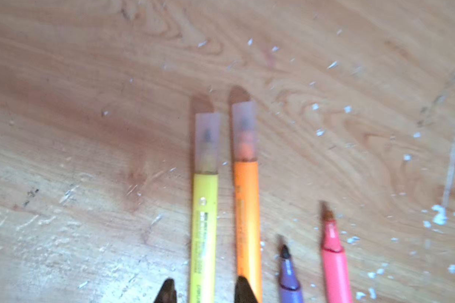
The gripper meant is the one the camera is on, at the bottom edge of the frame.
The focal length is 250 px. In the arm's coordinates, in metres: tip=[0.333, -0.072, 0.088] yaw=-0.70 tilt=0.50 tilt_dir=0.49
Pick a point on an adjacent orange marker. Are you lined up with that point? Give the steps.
Adjacent orange marker: at (247, 224)
Where the gripper would land: (175, 231)
Error right in the picture ≈ 0.045 m
Error up in the picture ≈ 0.006 m
Picture right, in the arm's axes = (cos(yaw), sin(yaw)) = (cos(-0.70), sin(-0.70)) = (0.765, -0.644)
Picture up, in the arm's axes = (-sin(yaw), cos(yaw)) = (0.644, 0.765)
Move = error right × picture right + error up × picture up = 0.045 × (0.765, -0.644) + 0.006 × (0.644, 0.765) = (0.038, -0.024) m
Target = tip + move = (0.333, -0.072) + (0.038, -0.024) = (0.371, -0.096) m
Length of the move = √(0.038² + (-0.024)²) = 0.045 m
Lined up (within 0.02 m)? 0.045 ≥ 0.02, so no
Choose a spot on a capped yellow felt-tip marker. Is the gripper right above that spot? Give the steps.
Capped yellow felt-tip marker: at (204, 228)
Where the gripper would land: (175, 231)
Error right in the picture ≈ 0.017 m
Error up in the picture ≈ 0.004 m
Picture right, in the arm's axes = (cos(yaw), sin(yaw)) = (cos(-0.70), sin(-0.70)) = (0.765, -0.644)
Picture up, in the arm's axes = (-sin(yaw), cos(yaw)) = (0.644, 0.765)
Move = error right × picture right + error up × picture up = 0.017 × (0.765, -0.644) + 0.004 × (0.644, 0.765) = (0.016, -0.008) m
Target = tip + move = (0.333, -0.072) + (0.016, -0.008) = (0.349, -0.080) m
Length of the move = √(0.016² + (-0.008)²) = 0.018 m
Lined up (within 0.02 m)? 0.018 < 0.02, so yes
